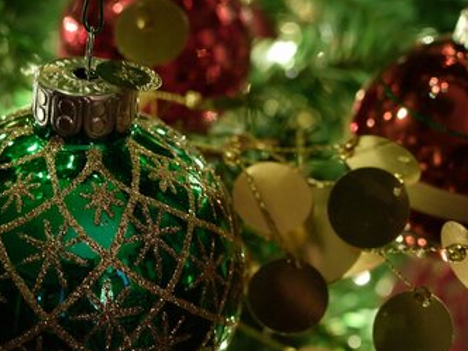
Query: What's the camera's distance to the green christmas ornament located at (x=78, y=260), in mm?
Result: 328 millimeters
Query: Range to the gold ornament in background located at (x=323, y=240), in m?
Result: 0.389 meters
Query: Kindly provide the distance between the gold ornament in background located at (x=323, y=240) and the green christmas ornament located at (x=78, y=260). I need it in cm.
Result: 8.4 centimeters
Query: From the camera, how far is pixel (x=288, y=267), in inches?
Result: 14.8 inches
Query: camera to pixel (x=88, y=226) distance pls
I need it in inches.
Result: 13.0 inches
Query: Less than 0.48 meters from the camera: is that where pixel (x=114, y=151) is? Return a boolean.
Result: True
